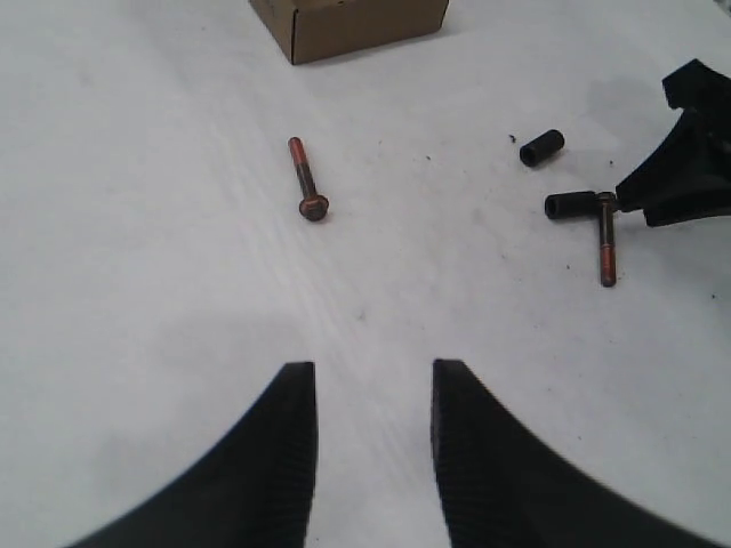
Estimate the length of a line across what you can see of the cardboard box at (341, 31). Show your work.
Actual size: about 14.5 cm
Opposite edges: (271, 31), (433, 31)
Size in the image = 433 - 271 = 162 px
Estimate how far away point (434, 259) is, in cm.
37.3
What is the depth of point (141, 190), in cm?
36.6
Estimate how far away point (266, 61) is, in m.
0.456
